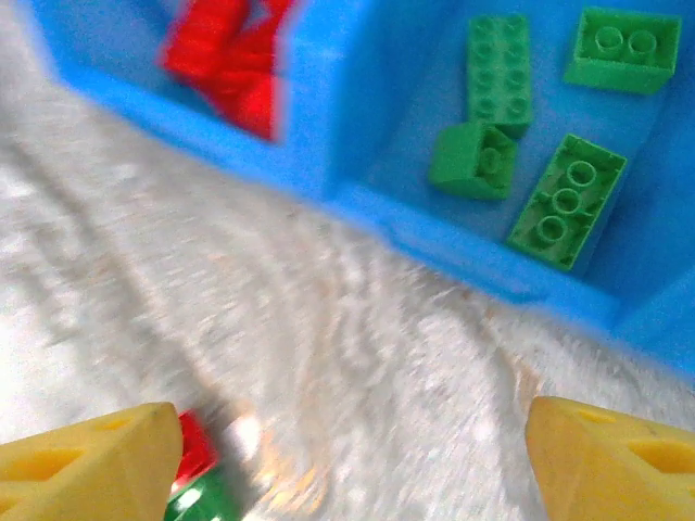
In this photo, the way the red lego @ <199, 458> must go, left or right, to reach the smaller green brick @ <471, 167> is right.
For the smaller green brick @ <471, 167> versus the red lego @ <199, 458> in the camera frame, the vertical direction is up.
